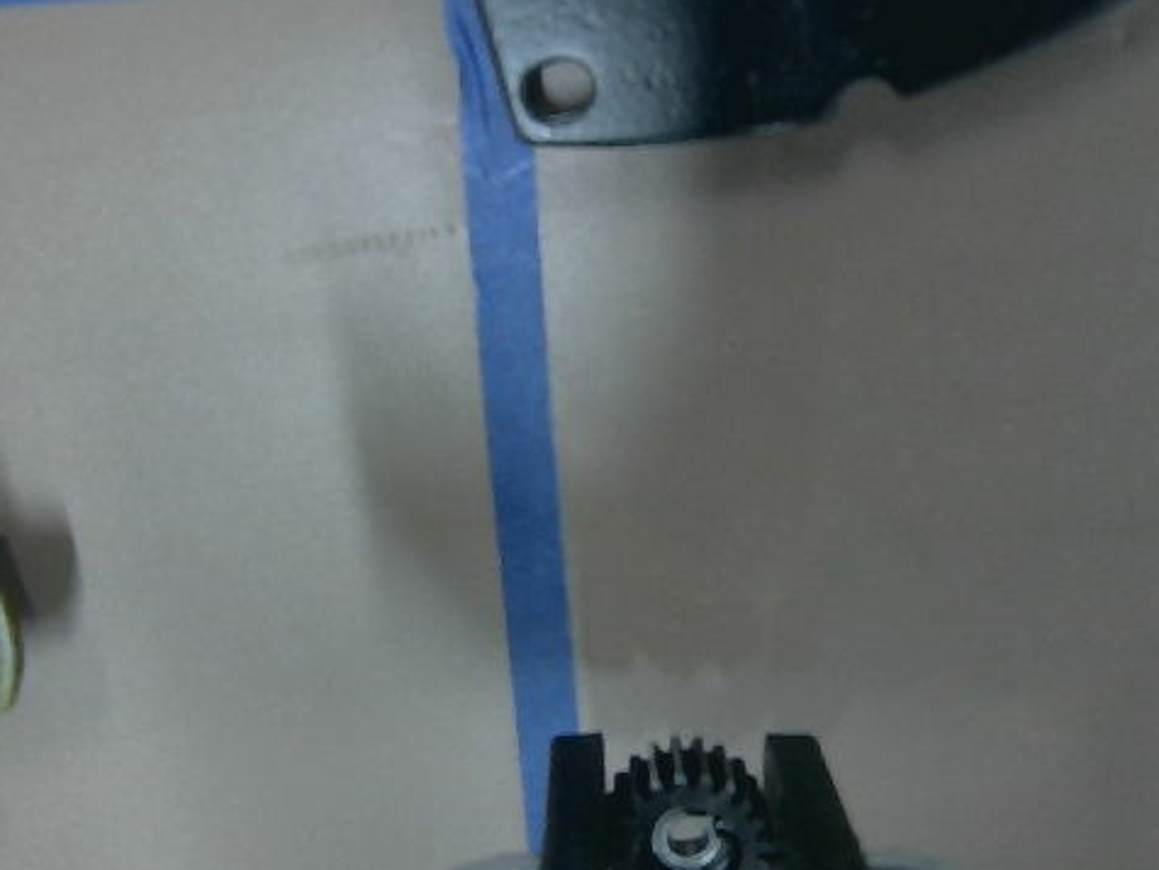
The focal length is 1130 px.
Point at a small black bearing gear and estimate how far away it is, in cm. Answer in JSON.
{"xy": [690, 810], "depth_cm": 15.0}
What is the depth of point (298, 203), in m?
0.157
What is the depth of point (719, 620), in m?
0.173
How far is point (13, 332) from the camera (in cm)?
16.3
